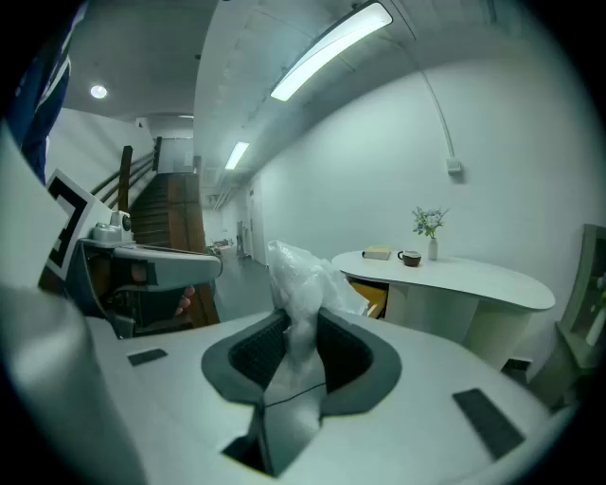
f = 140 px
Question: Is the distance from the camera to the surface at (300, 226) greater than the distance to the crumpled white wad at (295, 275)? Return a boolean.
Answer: True

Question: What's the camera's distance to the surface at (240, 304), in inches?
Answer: Around 63.9 in.

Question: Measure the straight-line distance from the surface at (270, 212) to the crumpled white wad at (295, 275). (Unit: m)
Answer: Around 2.634 m.

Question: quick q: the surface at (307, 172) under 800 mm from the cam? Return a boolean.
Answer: False

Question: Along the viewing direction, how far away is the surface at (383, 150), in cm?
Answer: Around 94.5 cm.

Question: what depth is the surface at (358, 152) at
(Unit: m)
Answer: Around 1.115 m.

